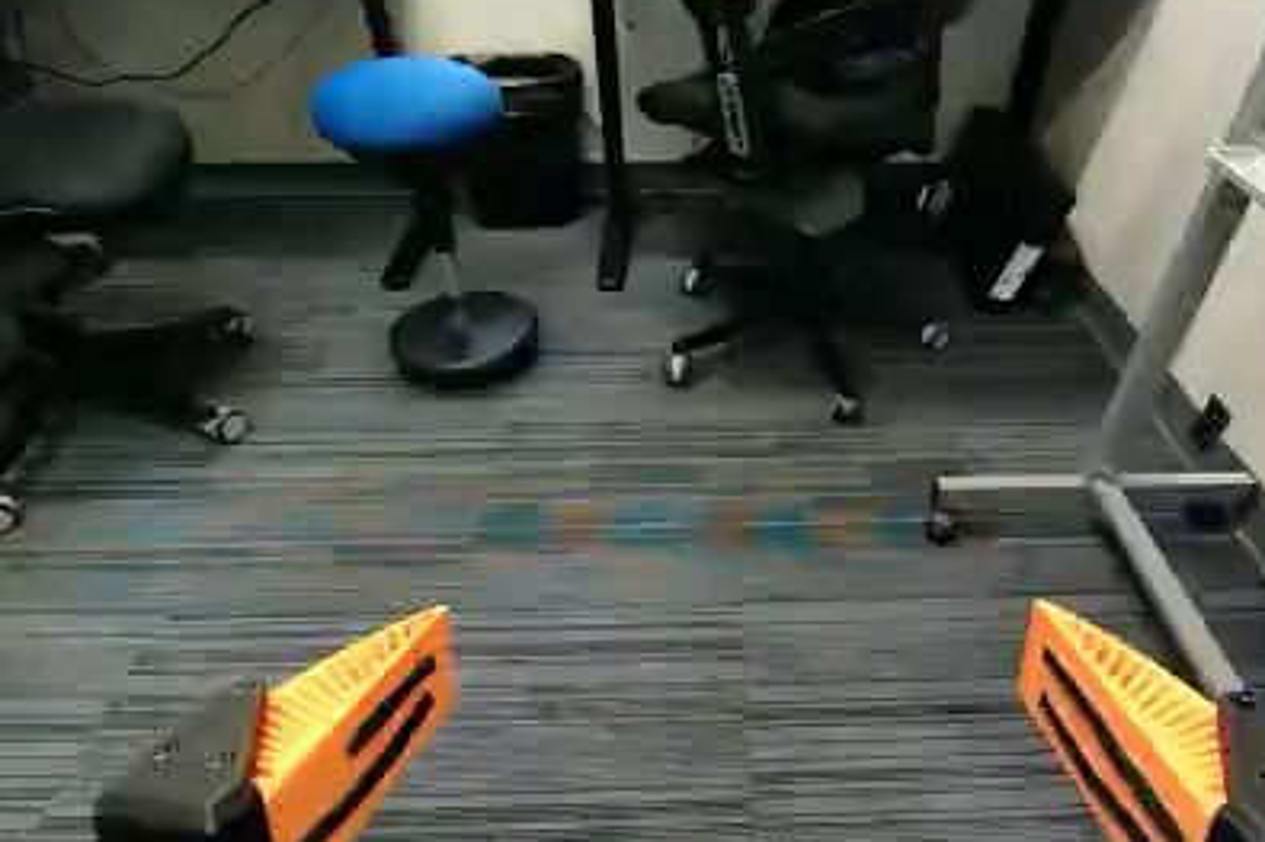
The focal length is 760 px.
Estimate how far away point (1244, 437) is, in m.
1.336
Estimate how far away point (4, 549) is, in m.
1.272
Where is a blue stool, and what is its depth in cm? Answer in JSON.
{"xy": [405, 113], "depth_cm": 123.6}
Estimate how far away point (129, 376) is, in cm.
150.1
